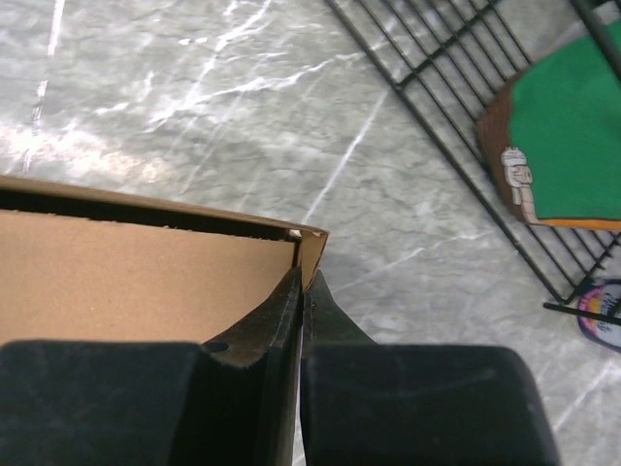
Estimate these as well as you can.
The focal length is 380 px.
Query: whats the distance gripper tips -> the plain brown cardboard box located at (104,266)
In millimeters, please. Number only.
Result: 72
